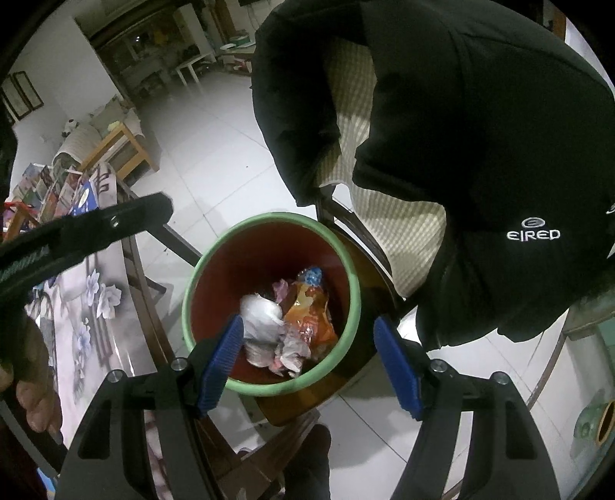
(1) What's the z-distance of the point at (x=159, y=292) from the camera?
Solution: 112cm.
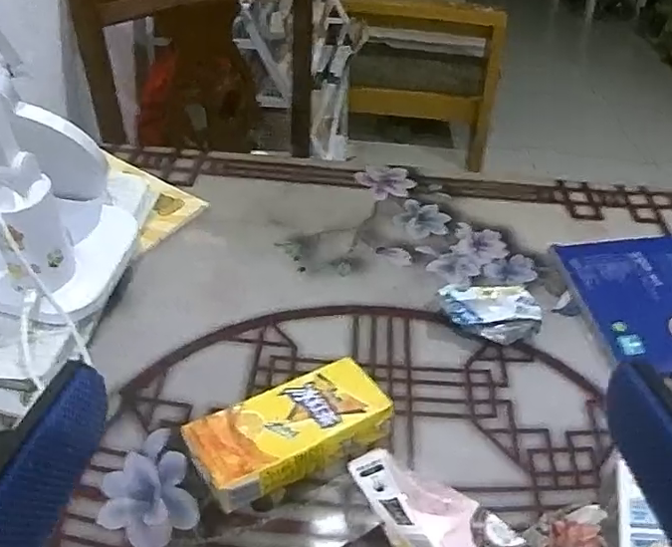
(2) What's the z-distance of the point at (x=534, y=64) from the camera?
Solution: 305cm.
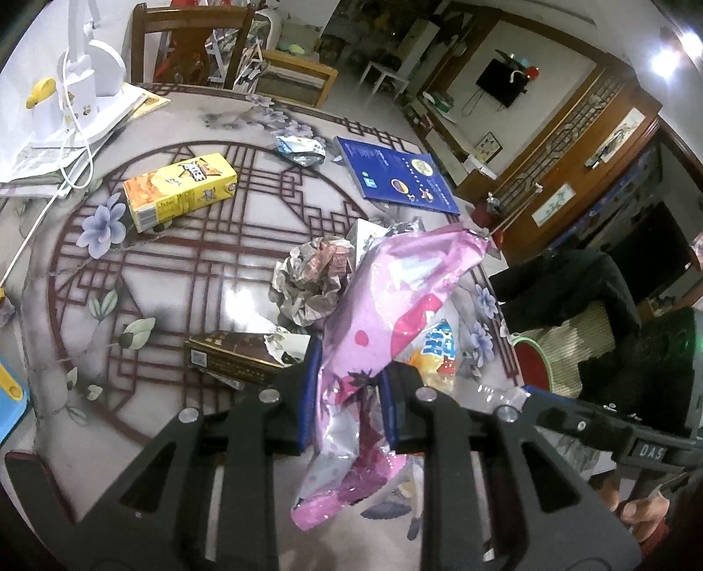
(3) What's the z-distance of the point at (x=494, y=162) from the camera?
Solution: 242cm.
